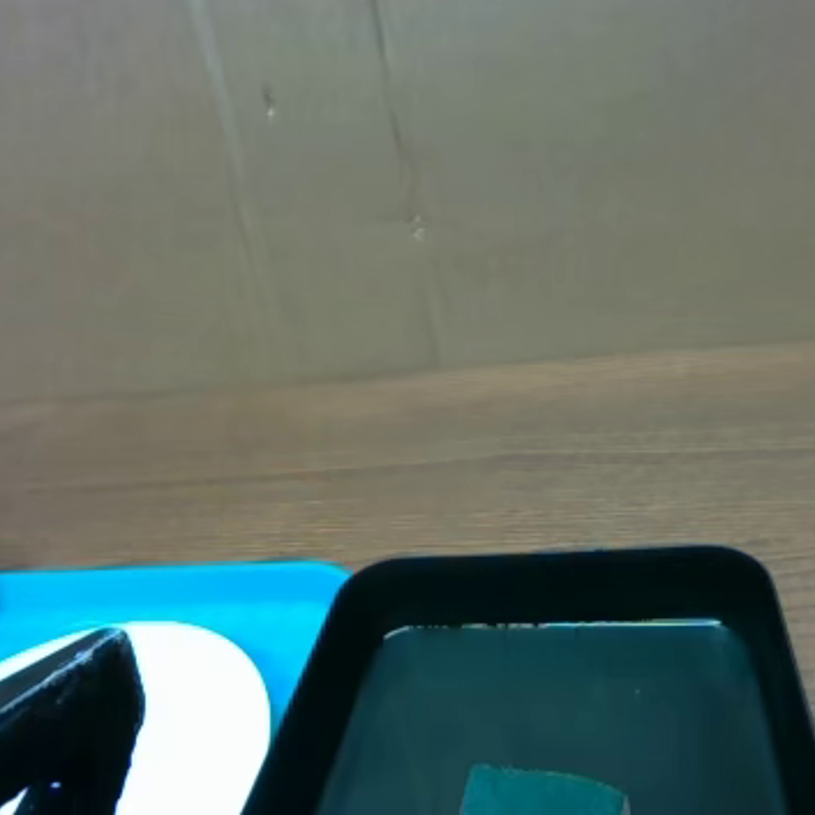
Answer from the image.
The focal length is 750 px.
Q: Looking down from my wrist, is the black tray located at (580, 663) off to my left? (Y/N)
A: N
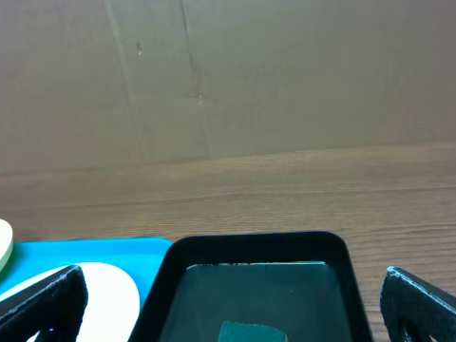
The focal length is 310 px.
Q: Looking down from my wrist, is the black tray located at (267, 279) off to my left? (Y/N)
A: N
